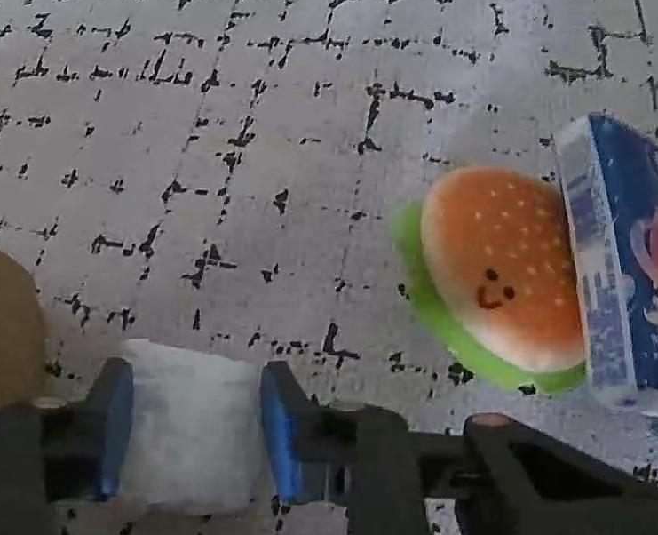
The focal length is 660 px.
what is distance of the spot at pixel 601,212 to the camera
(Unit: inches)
5.5

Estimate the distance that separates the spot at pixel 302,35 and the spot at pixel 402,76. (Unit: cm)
4.1

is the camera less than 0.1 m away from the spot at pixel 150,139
no

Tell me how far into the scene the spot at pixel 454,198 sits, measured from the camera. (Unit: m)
0.162

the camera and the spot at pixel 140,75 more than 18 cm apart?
yes

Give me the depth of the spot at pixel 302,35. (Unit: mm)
226

